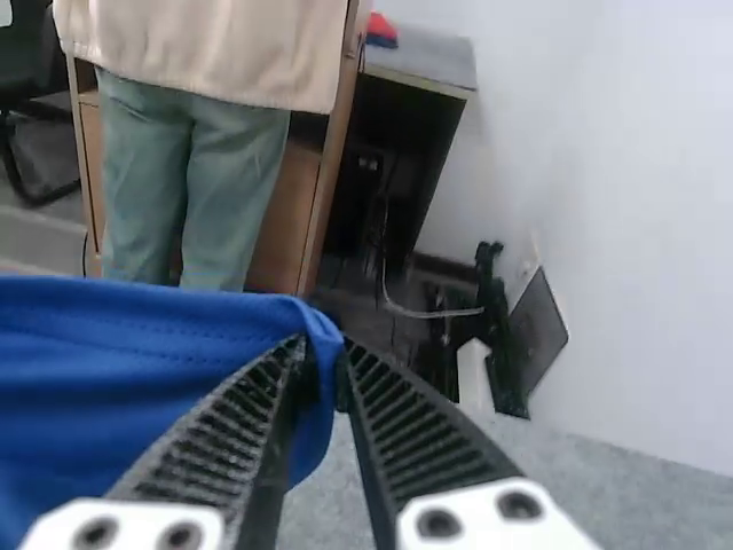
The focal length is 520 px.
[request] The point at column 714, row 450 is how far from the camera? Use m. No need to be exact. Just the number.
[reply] 0.64
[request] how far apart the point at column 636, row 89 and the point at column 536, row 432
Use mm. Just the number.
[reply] 904
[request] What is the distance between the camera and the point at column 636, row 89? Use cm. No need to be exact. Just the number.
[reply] 107
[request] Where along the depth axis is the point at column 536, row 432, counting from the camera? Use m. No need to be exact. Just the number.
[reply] 0.44
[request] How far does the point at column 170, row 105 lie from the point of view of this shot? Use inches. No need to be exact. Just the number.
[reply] 34
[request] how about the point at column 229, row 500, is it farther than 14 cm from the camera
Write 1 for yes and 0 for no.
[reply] 0
